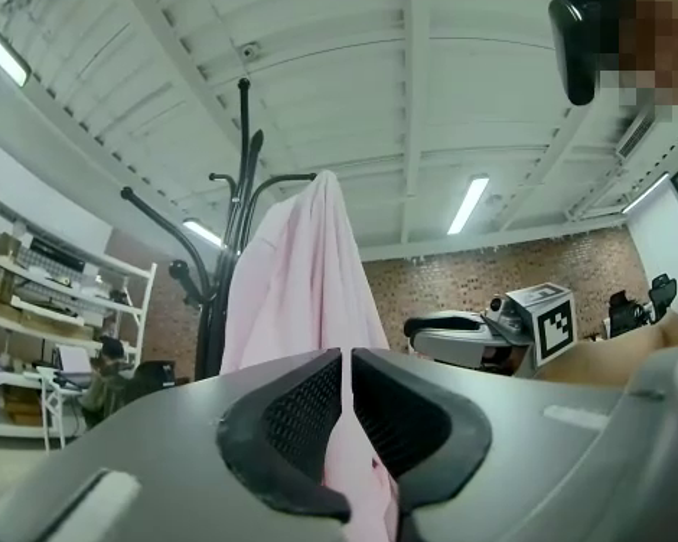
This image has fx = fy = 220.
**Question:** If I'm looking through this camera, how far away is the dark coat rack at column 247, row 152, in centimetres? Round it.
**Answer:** Roughly 35 cm from the viewpoint.

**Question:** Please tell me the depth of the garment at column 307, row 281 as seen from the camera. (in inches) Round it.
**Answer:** The depth is 8 in.

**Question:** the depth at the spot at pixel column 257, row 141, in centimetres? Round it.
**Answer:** Depth: 42 cm.

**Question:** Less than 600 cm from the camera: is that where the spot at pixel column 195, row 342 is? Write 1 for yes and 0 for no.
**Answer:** 1

